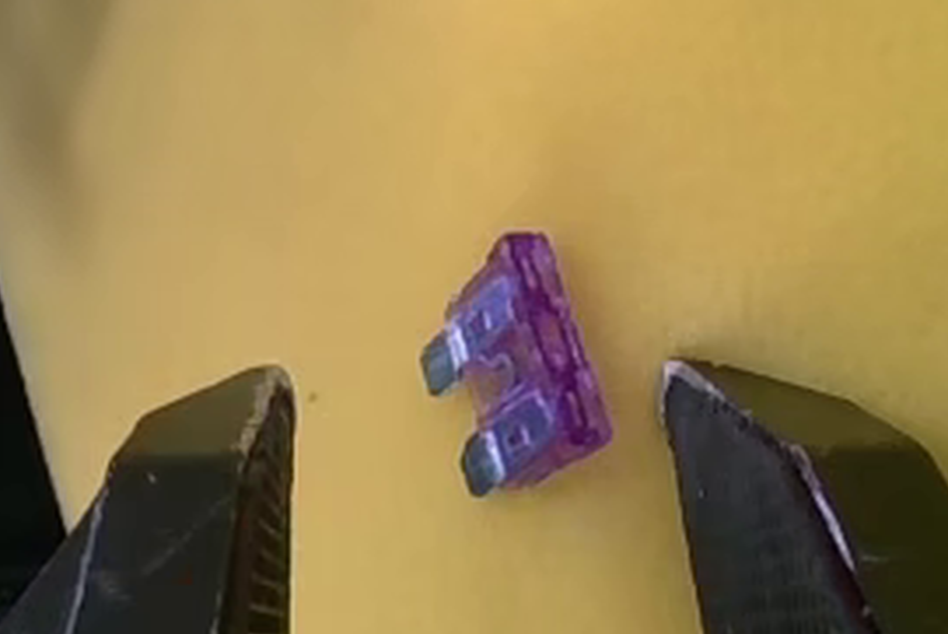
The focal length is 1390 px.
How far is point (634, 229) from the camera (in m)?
0.11
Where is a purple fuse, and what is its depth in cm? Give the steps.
Position in the image: (515, 369)
Edge pixels: (475, 275), (545, 477)
Size in the image = sqrt((545 - 475)**2 + (477 - 275)**2) = 214 px
Actual size ~ 1.7 cm
Distance from the camera = focal length * actual size / size in the image = 1390 * 1.7 / 214 = 11.0 cm
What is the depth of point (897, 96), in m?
0.09
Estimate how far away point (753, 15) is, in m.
0.10
